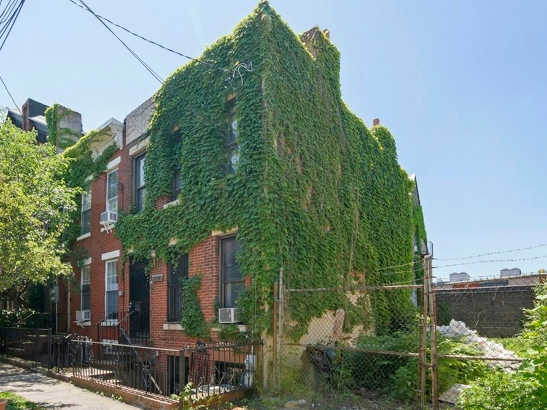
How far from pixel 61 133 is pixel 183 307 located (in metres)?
11.3

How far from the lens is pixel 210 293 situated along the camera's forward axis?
10087 millimetres

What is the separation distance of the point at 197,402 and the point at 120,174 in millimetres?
8518

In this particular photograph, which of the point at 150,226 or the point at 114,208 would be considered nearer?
the point at 150,226

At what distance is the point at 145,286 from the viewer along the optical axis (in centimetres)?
1254

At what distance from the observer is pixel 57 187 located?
14197mm

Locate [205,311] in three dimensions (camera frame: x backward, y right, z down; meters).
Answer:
(-10.11, -1.49, 2.33)

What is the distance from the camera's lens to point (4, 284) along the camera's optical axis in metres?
8.70

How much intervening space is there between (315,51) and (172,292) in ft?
23.5

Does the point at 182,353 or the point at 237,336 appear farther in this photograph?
the point at 237,336

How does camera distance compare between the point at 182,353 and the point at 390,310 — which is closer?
the point at 182,353

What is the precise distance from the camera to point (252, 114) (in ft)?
32.2

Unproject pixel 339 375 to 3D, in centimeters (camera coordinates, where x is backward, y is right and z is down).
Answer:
(-884, 124, 323)

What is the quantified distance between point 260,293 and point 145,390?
284 cm

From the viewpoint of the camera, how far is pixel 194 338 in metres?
10.3

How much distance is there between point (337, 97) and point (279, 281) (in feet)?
19.0

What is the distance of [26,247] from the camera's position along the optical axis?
8091 mm

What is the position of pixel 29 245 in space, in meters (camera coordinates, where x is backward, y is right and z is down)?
(-8.20, -4.37, 0.72)

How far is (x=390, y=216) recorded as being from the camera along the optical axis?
14.3 m

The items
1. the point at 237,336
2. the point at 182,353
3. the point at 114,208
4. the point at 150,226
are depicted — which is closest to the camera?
the point at 182,353

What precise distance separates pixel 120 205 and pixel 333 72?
286 inches

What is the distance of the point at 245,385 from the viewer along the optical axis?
8.44 metres

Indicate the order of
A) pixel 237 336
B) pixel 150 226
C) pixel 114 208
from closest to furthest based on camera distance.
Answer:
pixel 237 336 → pixel 150 226 → pixel 114 208
